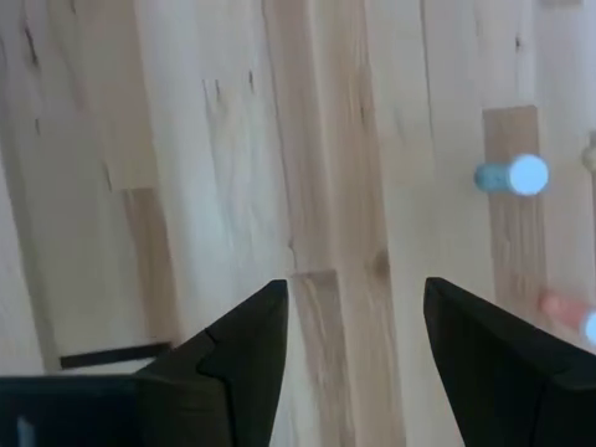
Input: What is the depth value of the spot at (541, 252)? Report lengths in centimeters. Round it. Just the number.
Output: 33
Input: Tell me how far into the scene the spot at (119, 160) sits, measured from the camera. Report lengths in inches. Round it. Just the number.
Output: 13
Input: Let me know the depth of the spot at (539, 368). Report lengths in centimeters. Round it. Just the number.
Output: 6
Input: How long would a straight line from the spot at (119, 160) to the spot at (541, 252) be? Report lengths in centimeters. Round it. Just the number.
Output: 35
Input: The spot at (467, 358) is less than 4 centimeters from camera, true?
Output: no
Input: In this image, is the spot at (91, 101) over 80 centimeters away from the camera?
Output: no
